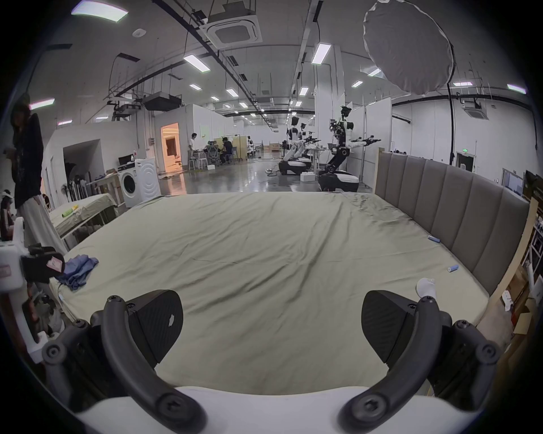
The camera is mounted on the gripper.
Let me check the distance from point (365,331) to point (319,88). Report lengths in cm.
693.2cm.
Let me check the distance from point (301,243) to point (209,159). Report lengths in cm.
681.9cm.
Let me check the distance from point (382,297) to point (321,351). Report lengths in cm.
24.9cm.
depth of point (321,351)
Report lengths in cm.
22.3cm.
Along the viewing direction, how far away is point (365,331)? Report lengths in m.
0.081m.
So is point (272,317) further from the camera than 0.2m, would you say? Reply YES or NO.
YES.
